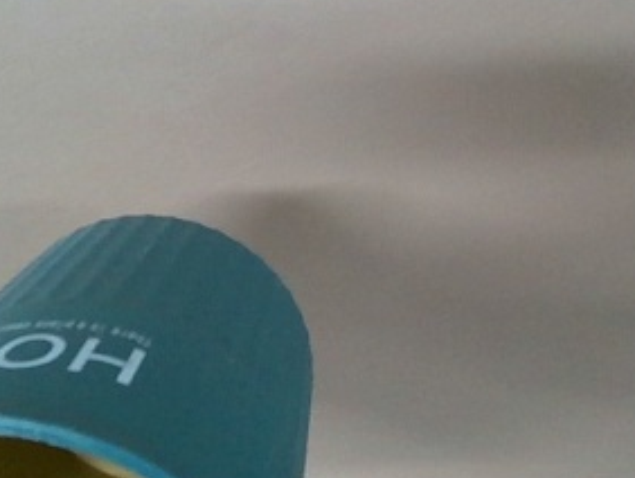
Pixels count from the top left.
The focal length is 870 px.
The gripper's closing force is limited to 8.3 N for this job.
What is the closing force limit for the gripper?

8.3 N

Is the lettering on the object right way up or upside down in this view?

The lettering appears upside down.

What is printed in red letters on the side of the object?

The large letters on it are white or pale, not red, and the visible ones look like an H and an O.

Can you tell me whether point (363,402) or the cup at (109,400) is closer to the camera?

the cup at (109,400)

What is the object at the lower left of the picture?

It looks like a ribbed cup

